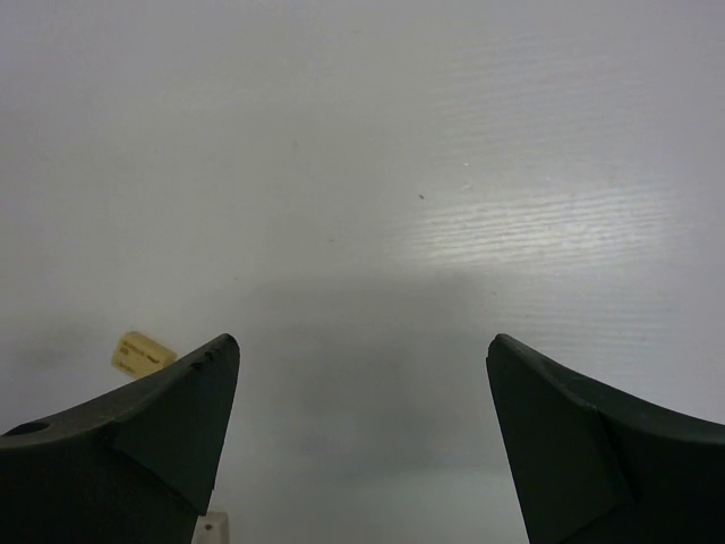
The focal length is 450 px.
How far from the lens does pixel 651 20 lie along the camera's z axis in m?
0.22

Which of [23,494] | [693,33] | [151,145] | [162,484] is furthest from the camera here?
[151,145]

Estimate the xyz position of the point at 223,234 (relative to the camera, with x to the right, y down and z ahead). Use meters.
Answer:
(-0.085, -0.024, 0.261)

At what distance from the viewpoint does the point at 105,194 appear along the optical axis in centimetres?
27.5

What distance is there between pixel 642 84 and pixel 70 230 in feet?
1.11

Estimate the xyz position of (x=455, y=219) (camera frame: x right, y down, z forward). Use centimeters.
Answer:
(4.7, -3.0, 23.8)

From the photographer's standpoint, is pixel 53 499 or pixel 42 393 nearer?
pixel 53 499

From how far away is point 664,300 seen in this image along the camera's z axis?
0.720 ft

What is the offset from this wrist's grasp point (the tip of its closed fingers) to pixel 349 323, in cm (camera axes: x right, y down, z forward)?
(-0.8, 0.4, 10.0)

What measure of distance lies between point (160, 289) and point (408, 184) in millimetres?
161

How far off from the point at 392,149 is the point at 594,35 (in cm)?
11.7

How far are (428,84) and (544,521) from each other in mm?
211

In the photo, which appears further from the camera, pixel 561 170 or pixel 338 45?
pixel 338 45

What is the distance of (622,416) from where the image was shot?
0.08 m

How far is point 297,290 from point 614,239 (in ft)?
0.56

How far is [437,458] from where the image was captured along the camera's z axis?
24.0cm

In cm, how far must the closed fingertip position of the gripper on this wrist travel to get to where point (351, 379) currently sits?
10.5

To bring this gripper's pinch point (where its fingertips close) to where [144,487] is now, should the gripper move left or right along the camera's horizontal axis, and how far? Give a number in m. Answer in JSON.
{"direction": "left", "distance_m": 0.041}

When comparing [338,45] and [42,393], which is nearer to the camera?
[338,45]

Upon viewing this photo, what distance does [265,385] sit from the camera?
25.7 centimetres

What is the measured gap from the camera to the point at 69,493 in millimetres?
64

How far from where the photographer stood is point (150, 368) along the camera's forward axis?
25.9cm

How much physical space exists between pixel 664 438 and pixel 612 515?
21 millimetres

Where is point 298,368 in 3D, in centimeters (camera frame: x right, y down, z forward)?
(-4.0, 5.3, 25.3)

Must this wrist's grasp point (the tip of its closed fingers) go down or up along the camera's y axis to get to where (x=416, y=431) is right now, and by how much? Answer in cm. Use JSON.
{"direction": "down", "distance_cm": 6.2}

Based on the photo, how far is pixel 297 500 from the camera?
254 mm

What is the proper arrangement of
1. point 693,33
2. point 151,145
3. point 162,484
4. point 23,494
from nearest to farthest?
point 23,494 < point 162,484 < point 693,33 < point 151,145
